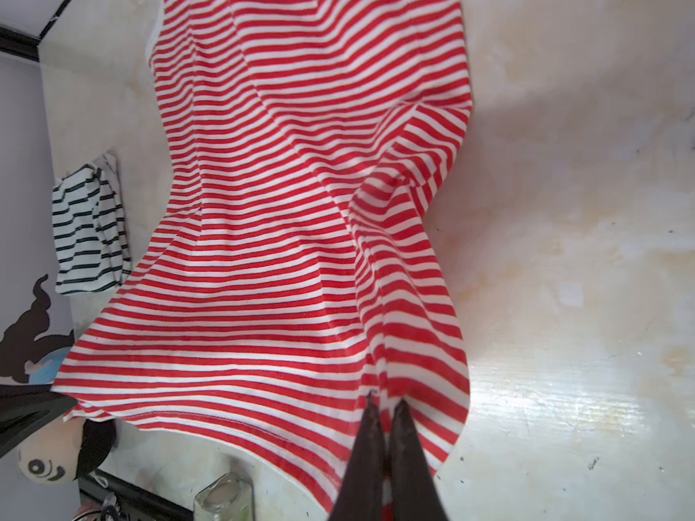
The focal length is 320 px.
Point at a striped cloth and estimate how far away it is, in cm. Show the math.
Pixel: (88, 214)
Opposite edges: (83, 166), (95, 291)
Size in the image = sqrt((95 - 83)**2 + (291 - 166)**2) = 126 px
Actual size ~ 16.2 cm
Distance = focal length * actual size / size in the image = 320 * 16.2 / 126 = 41.1 cm
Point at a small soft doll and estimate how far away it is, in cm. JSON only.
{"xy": [65, 449], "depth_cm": 43.3}
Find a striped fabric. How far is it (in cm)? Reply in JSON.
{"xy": [282, 307], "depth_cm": 26.5}
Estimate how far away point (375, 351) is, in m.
0.11
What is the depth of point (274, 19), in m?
0.26
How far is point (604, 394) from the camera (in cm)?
18.3
